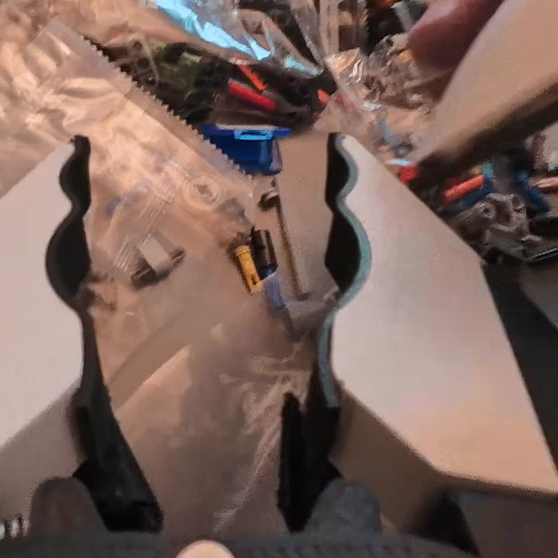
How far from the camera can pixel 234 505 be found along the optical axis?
188 mm

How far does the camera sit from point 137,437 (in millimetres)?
185

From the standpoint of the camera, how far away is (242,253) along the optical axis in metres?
0.217

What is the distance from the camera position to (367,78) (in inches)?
10.04

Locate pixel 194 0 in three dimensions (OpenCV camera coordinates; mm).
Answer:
(-39, -127, 229)

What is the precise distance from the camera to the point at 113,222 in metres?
0.203

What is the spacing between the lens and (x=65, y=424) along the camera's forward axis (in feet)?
0.229

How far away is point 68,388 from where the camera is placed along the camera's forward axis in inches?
2.78

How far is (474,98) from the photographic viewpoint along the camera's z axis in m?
0.069

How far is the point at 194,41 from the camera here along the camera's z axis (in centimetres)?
22.1
